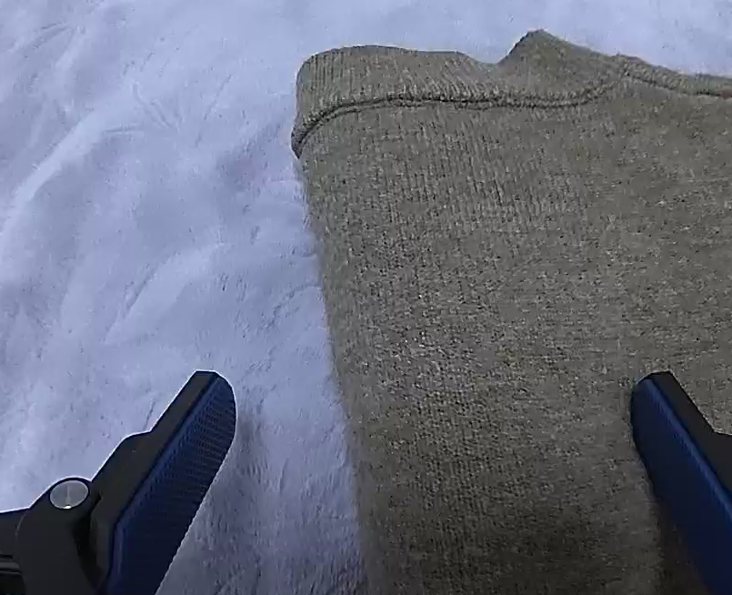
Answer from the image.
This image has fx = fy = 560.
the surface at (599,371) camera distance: 11 centimeters
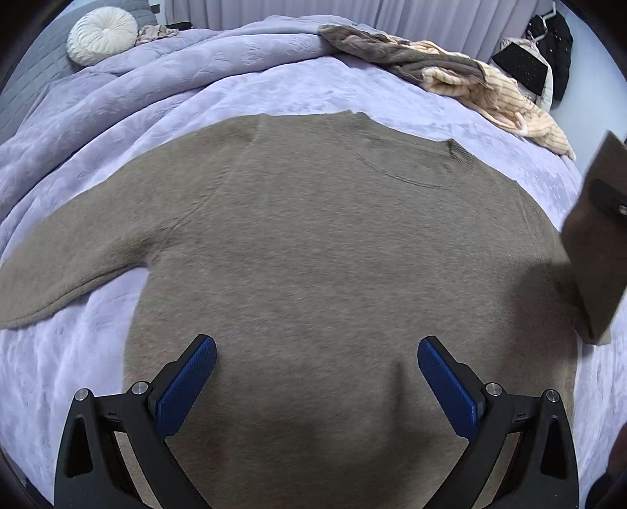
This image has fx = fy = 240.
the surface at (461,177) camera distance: 23 centimeters
